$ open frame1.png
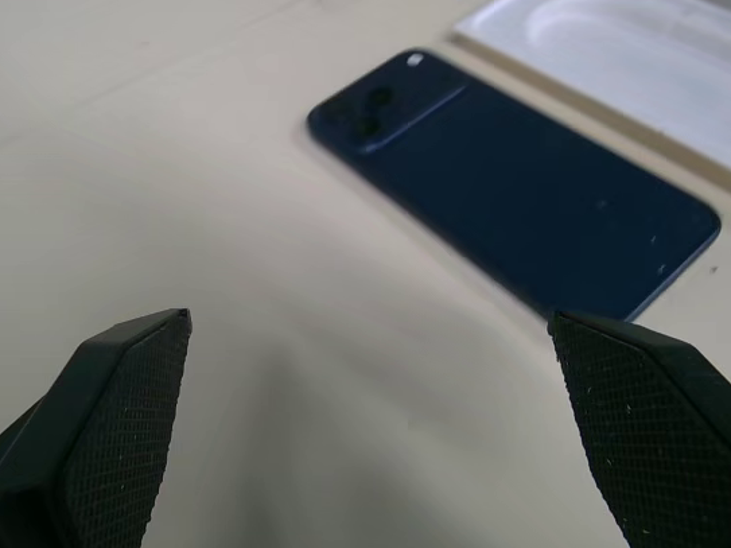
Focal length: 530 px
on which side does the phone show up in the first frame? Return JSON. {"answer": "right"}
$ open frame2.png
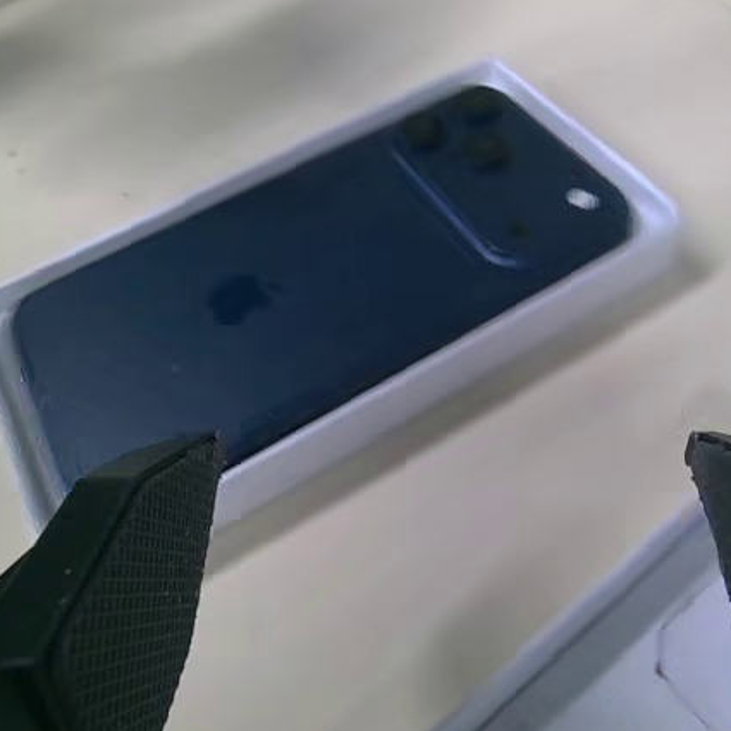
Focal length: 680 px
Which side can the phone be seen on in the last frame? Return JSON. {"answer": "left"}
